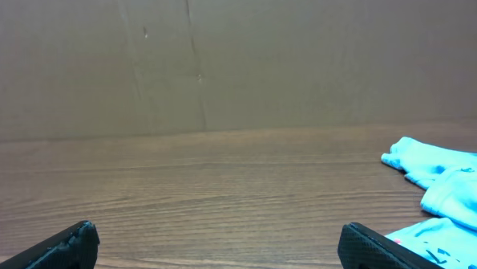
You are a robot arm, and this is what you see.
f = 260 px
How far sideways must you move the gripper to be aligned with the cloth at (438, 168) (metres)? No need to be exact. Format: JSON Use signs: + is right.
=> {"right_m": 0.33}
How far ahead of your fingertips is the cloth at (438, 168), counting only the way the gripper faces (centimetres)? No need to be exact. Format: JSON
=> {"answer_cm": 26}
